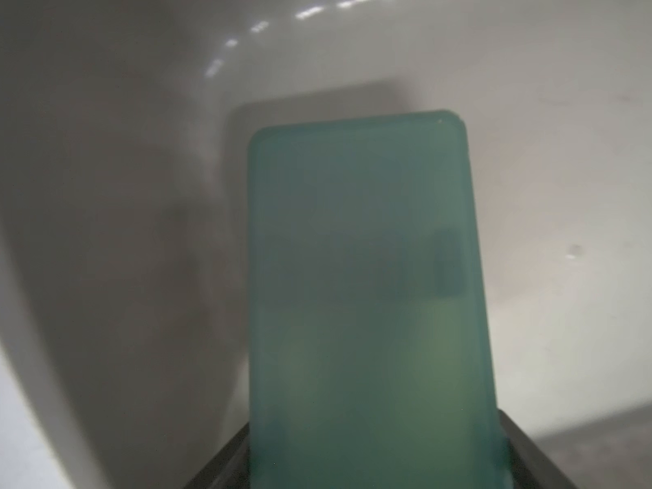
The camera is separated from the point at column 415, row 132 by 7.8 centimeters.
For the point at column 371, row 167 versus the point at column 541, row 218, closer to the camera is the point at column 371, row 167.
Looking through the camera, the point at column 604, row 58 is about 10.4 centimeters away.
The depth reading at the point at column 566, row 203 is 11.4 centimeters.
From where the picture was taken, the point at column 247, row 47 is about 10.5 centimeters away.
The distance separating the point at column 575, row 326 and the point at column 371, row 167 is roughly 13.4 centimeters.
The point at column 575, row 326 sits 12.4 centimeters from the camera.
